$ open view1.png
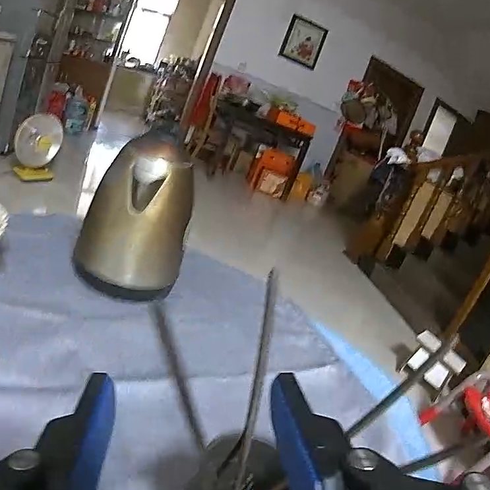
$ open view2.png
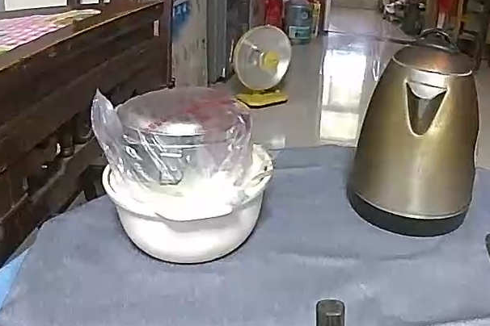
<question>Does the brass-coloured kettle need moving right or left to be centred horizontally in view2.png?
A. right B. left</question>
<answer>B. left</answer>
